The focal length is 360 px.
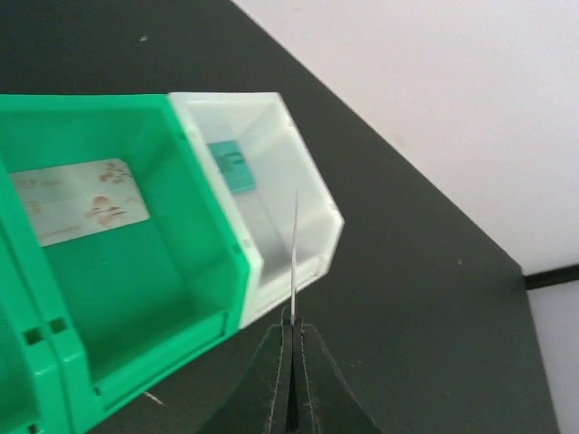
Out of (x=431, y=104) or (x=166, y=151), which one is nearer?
(x=166, y=151)

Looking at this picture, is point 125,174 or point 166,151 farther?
point 125,174

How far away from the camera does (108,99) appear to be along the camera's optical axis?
8.79 inches

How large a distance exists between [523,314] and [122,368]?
2.663 ft

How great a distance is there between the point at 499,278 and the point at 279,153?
0.620 metres

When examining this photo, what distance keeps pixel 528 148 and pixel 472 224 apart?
0.678 feet

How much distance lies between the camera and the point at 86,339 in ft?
0.762

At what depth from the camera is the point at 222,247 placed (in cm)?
24.7

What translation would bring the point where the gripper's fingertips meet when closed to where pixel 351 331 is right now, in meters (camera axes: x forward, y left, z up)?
(0.304, -0.068, -0.092)

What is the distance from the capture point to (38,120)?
20.0cm

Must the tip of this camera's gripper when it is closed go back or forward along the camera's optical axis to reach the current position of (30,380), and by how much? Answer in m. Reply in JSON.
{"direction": "forward", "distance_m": 0.061}

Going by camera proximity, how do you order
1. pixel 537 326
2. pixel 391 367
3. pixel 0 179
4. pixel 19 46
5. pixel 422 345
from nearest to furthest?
pixel 0 179
pixel 19 46
pixel 391 367
pixel 422 345
pixel 537 326

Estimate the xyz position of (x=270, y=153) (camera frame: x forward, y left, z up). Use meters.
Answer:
(0.358, 0.019, 0.067)

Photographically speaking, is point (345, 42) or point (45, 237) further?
point (345, 42)

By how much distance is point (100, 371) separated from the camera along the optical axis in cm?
21.9

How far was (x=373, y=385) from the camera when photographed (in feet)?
1.276

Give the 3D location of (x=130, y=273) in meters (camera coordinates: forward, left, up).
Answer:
(0.267, 0.120, -0.040)

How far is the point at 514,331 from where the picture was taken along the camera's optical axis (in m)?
0.686

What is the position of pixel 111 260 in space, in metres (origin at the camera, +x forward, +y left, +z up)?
(0.261, 0.132, -0.030)

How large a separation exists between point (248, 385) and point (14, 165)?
25.3 cm

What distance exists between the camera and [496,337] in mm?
625

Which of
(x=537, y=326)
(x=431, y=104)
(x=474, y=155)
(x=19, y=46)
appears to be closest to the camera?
(x=19, y=46)

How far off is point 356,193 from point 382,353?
8.57 inches

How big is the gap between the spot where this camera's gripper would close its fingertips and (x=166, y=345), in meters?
0.158

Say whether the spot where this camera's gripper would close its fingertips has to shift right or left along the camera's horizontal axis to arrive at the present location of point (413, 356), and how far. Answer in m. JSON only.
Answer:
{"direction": "right", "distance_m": 0.158}

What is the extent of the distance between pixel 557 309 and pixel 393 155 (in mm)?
572

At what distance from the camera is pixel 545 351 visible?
0.792m
